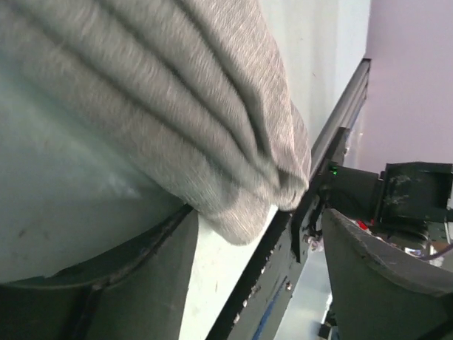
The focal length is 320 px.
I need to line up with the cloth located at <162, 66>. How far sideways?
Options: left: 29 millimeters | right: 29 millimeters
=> left: 29 millimeters
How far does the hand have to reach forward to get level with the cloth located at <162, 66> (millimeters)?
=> 6 millimeters
